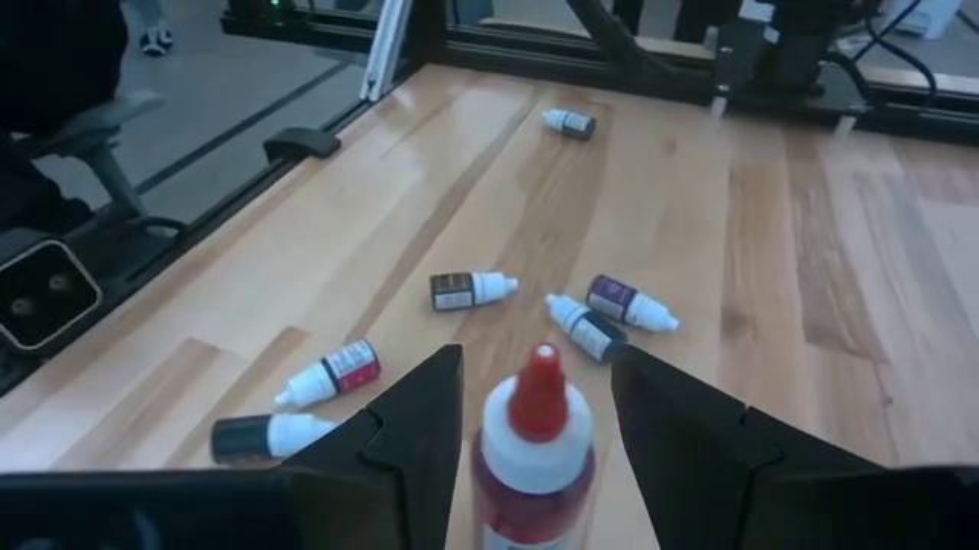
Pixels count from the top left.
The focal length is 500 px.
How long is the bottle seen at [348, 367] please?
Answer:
About 48 millimeters.
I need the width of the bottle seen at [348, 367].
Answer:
About 18 millimeters.
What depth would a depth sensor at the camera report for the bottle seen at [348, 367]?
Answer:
About 229 millimeters.
